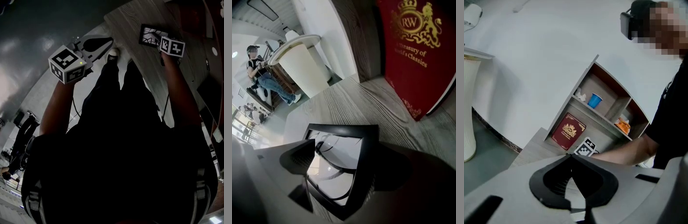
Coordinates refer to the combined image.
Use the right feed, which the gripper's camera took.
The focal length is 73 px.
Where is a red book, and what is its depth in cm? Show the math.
Location: (569, 131)
Edges: (558, 124), (577, 139)
Apparent span = √((577 − 558)² + (139 − 124)²) = 24 px
Real span ≈ 16.3 cm
Depth = focal length × real span ÷ apparent span = 73 × 16.3 ÷ 24 = 49.6 cm
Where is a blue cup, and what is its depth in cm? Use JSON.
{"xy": [595, 100], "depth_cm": 41.1}
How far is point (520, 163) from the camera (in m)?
0.251
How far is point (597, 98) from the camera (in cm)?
40.5
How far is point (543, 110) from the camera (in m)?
0.535
